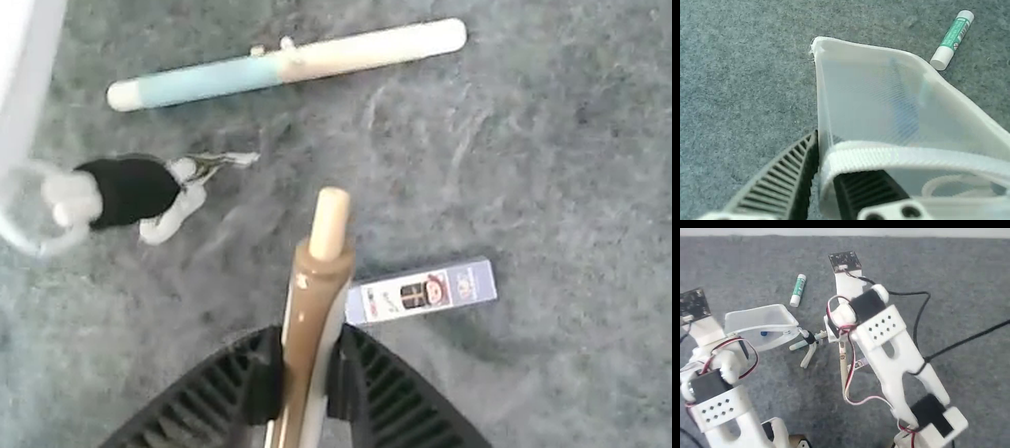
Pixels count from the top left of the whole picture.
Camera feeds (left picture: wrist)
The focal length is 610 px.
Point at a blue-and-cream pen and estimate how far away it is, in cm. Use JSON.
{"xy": [285, 63], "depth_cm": 23.5}
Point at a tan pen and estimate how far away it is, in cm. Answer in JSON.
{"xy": [314, 275], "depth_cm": 11.4}
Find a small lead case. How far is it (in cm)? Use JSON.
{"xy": [422, 290], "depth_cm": 25.1}
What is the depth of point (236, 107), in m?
0.250
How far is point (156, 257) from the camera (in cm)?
26.6
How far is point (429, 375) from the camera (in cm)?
26.0
